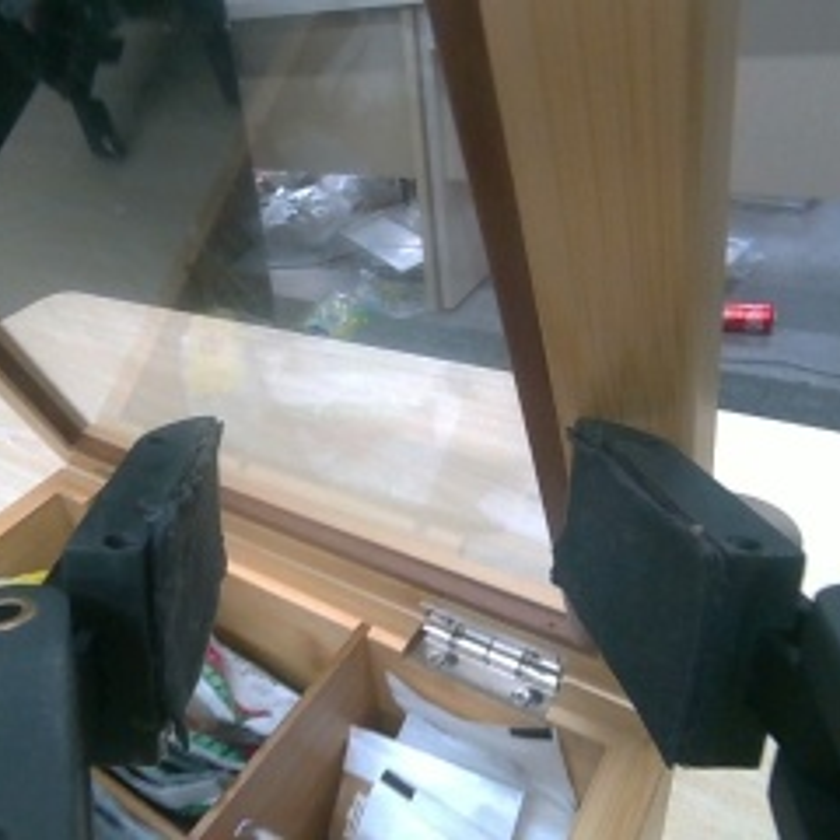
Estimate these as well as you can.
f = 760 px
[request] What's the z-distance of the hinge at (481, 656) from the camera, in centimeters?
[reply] 19.4 centimeters
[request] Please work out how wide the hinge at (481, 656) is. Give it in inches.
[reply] 0.6 inches
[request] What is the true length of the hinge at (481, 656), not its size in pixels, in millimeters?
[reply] 36 millimeters
